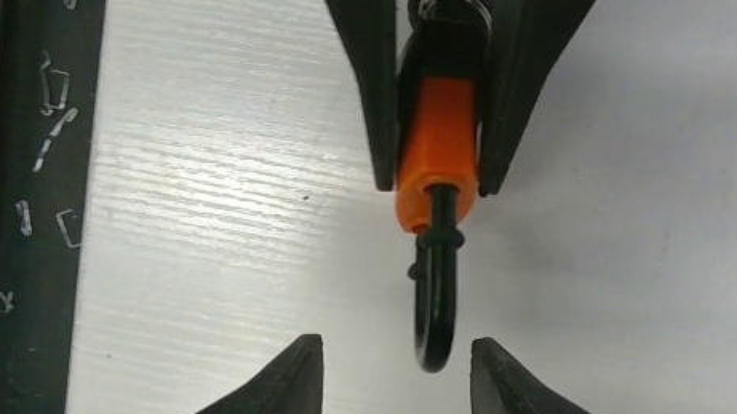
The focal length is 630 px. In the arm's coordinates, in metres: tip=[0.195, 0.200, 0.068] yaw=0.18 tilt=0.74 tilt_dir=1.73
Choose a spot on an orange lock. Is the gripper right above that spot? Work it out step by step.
Orange lock: at (442, 155)
Going straight down, the gripper lands at: (394, 306)
Offset right in the image ≈ 0.011 m
Offset up in the image ≈ 0.046 m
Image right, in the arm's axes = (cos(yaw), sin(yaw)) = (cos(0.18), sin(0.18)) = (0.984, 0.179)
Image up, in the arm's axes = (-sin(yaw), cos(yaw)) = (-0.179, 0.984)
Move = offset right · image right + offset up · image up = 0.011 · (0.984, 0.179) + 0.046 · (-0.179, 0.984) = (0.003, 0.047) m
Goal = tip + move = (0.195, 0.200) + (0.003, 0.047) = (0.198, 0.247) m
Length of the move = √(0.003² + 0.047²) = 0.047 m
Lined up (within 0.02 m)? 0.047 ≥ 0.02, so no
